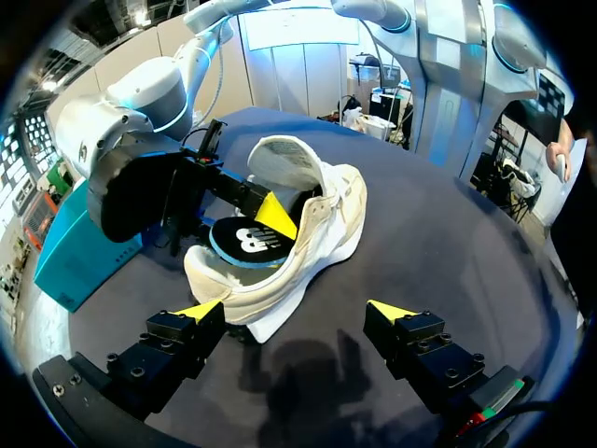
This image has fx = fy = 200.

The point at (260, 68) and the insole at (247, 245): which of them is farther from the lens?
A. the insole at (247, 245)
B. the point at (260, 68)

B

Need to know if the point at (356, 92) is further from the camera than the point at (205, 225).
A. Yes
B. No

A

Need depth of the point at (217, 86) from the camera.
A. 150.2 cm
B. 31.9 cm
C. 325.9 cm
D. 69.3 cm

A

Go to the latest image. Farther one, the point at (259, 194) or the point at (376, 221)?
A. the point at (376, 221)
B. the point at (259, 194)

A

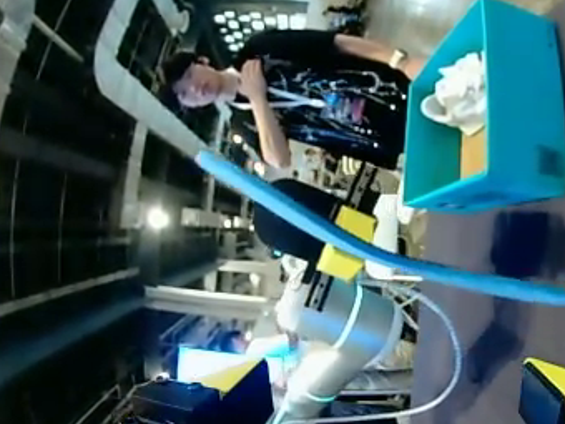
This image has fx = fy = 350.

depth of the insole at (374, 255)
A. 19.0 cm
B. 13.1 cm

A

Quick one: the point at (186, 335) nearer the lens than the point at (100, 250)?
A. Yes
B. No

B

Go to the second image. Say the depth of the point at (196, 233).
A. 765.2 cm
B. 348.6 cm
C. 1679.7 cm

A

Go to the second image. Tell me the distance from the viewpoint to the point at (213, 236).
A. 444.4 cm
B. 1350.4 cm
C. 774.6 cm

C

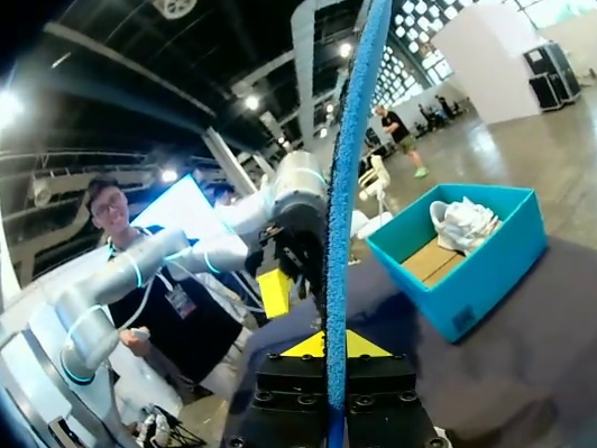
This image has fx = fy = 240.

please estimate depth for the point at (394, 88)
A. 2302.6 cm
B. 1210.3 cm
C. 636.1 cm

C

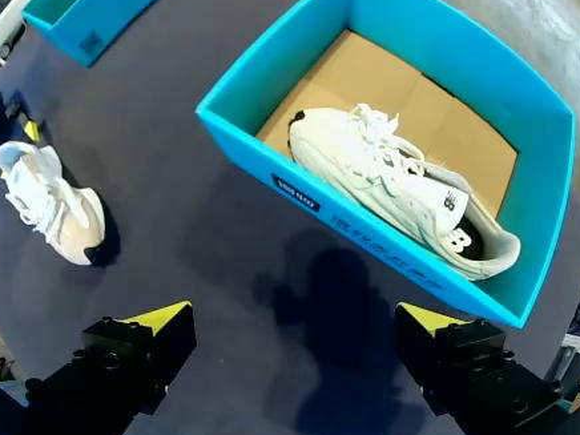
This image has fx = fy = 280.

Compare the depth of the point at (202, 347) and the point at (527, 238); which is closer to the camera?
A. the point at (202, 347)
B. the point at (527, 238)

B

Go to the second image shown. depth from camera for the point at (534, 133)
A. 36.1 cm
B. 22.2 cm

A

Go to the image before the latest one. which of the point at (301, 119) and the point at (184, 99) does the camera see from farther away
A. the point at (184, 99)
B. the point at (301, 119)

B

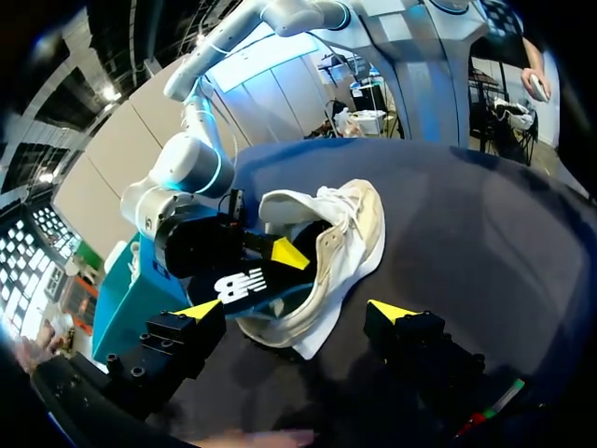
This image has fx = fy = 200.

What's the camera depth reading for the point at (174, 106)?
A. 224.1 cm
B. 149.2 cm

B

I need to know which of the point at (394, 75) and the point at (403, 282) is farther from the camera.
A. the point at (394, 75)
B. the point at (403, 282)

A

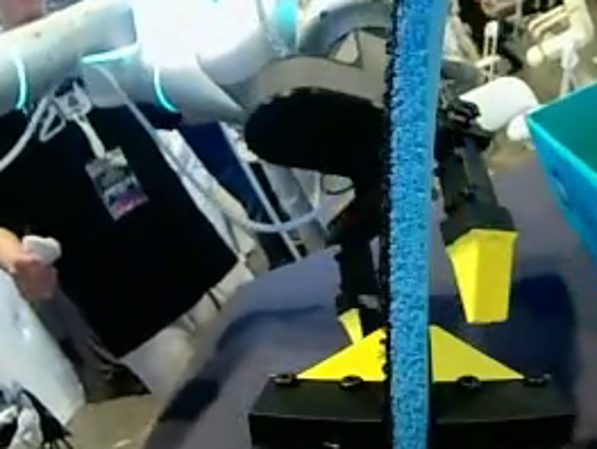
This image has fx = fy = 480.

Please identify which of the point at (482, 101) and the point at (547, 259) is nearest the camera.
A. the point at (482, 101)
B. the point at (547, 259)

B

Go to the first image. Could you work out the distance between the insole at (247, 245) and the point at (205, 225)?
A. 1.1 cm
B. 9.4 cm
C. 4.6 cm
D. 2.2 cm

C

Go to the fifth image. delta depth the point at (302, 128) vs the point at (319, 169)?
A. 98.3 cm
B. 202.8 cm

B

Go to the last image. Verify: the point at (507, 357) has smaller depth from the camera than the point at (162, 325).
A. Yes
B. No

A

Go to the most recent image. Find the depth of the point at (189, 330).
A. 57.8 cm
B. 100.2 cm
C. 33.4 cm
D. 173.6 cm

B

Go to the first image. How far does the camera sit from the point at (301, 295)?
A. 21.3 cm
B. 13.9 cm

A

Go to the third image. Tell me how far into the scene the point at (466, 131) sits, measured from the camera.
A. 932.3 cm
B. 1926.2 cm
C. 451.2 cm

C

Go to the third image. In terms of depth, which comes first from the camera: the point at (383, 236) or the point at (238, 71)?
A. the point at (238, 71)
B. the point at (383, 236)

B

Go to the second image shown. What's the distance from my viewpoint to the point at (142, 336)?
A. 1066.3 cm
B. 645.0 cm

B

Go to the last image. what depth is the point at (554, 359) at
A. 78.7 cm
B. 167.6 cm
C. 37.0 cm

C

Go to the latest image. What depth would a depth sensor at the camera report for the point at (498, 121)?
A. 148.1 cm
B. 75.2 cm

A

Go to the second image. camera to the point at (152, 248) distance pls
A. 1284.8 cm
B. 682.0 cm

B

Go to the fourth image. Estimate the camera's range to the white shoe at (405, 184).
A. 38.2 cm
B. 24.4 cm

B

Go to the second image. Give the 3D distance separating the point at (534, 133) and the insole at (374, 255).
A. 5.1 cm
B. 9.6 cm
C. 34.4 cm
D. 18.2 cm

C

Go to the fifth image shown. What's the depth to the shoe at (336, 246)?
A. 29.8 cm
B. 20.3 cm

B

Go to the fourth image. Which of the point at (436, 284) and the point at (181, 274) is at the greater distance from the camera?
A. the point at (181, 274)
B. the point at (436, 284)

A

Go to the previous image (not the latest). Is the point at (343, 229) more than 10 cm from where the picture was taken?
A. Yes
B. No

A

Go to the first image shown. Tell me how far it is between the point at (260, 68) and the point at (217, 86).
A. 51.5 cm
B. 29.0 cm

A

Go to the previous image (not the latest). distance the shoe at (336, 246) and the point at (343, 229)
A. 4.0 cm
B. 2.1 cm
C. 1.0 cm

B

